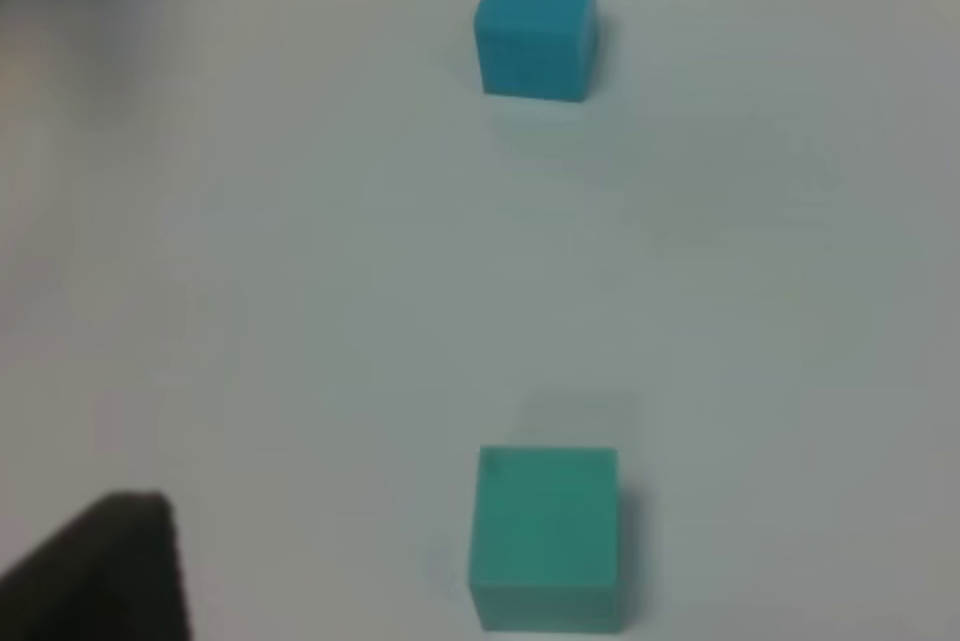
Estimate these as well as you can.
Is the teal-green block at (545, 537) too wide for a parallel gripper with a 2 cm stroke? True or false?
True.

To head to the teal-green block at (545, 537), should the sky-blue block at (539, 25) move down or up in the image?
Down.

